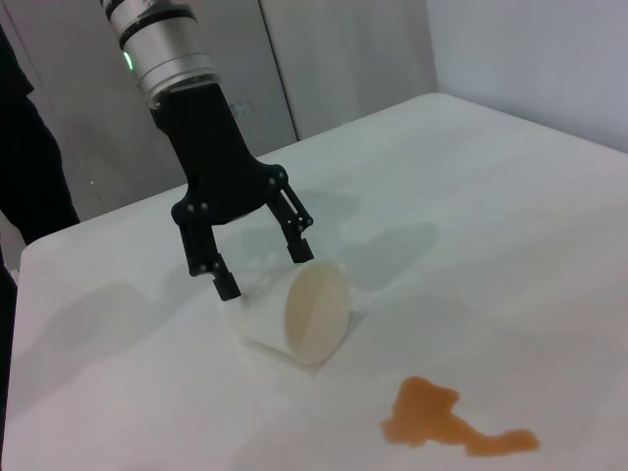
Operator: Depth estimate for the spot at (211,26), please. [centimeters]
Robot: 155.6
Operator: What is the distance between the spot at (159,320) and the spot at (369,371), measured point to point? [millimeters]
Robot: 209
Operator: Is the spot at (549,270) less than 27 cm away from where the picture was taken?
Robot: No.
